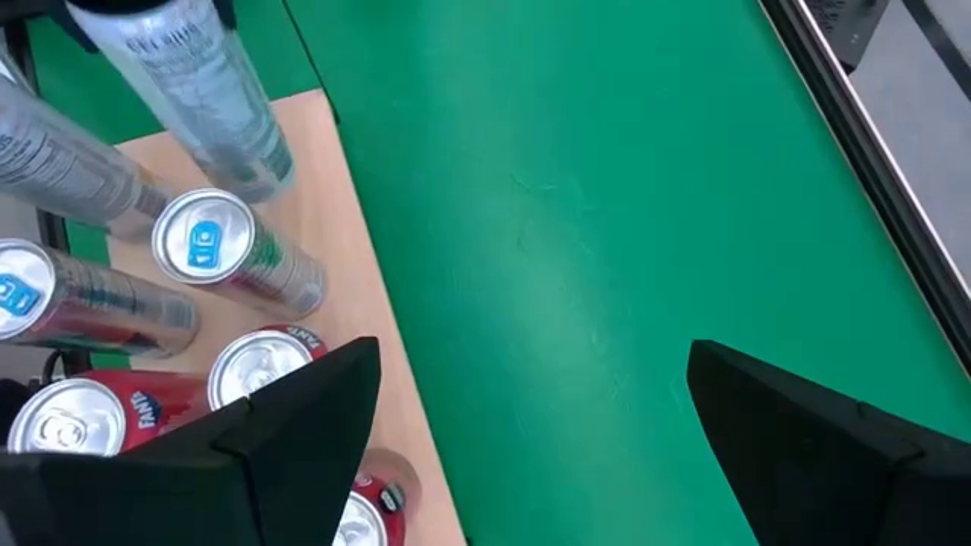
> The silver blue-tab can near <176, 53> — how much sideways and how much up or down to line up (centimetres)? Roughly is fine.
Approximately 15 cm to the left and 7 cm up.
> How far does the red cola can near <281, 348> sit from the gripper fingertips (centimetres)? Roughly is fine.
Something like 19 cm.
> Along the approach direction, how far must the gripper still advance to reach the silver blue-tab can near <176, 53> (centimetres)? Roughly is fine.
Approx. 15 cm.
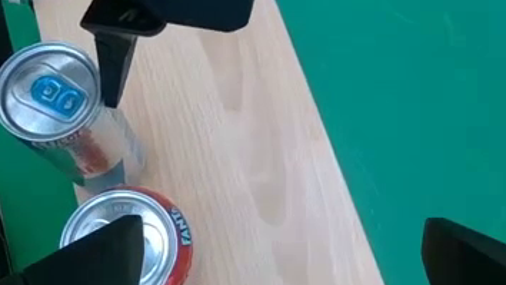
> The silver lid near <47, 78> — how much sideways and how much up or down to line up (centimetres)? Roughly is fine.
Approximately 10 cm to the left and 1 cm up.
> How far does the can near <52, 110> sit from the gripper fingertips (centimetres)? Roughly is fine.
Something like 16 cm.
> Along the approach direction, how far must the gripper still advance to reach the silver lid near <47, 78> (centimetres)? Roughly is fine.
Approx. 13 cm.
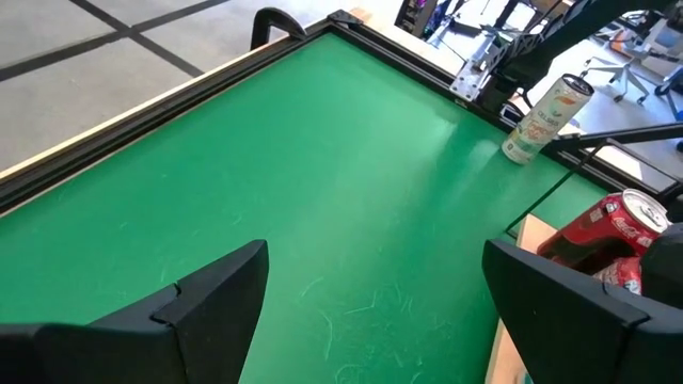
> How far does the red cola can near <615, 229> sit from the gripper fingertips (centimetres)? Roughly is fine.
Something like 34 cm.
> Along the approach direction, how far must the gripper still advance to reach the silver lid (centimetres)? Roughly is fine.
Approx. 21 cm.
